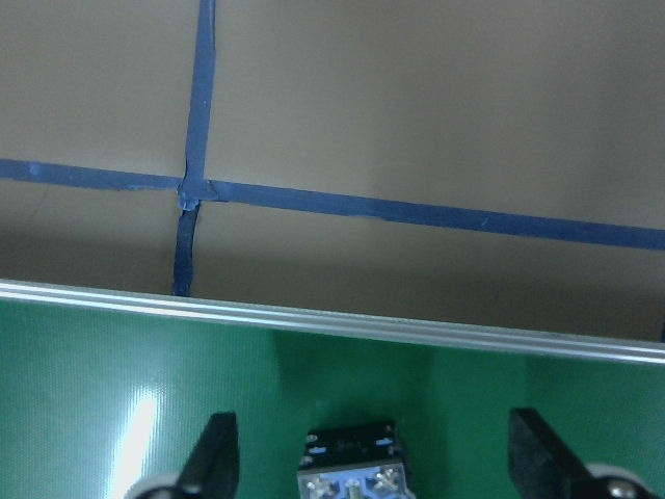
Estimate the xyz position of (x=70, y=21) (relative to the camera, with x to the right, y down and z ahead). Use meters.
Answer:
(-0.128, -0.110, 0.232)

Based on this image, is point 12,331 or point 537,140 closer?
point 12,331

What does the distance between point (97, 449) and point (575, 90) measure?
10.08 inches

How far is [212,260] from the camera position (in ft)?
0.79

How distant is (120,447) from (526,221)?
7.90 inches

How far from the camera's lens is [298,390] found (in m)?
0.17

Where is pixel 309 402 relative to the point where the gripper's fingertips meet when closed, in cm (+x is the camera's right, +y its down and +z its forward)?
(-2.1, -0.2, 1.4)

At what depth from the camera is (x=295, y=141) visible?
0.769 feet

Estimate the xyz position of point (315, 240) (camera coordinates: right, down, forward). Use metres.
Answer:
(-0.010, -0.004, 0.238)

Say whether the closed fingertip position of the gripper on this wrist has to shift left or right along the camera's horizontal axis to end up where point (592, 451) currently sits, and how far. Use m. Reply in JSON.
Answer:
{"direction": "right", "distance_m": 0.081}

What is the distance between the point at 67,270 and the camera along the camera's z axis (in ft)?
0.80

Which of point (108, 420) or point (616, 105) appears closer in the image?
point (108, 420)

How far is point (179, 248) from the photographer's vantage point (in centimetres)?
24.0

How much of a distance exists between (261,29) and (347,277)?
4.95 inches

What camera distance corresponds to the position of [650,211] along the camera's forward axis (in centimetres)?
23.3

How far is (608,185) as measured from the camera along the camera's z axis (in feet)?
0.76

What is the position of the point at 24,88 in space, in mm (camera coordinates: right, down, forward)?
(-152, -79, 235)

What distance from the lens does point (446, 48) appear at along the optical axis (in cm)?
22.9

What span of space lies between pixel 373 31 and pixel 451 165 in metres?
0.07

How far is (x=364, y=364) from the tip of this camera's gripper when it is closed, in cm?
2.1

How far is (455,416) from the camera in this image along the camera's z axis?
17.3 cm

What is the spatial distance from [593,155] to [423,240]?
9.1 cm

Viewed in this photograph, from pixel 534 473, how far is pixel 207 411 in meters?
0.11

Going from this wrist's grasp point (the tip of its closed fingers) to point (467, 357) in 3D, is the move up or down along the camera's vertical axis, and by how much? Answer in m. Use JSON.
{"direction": "up", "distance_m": 0.020}
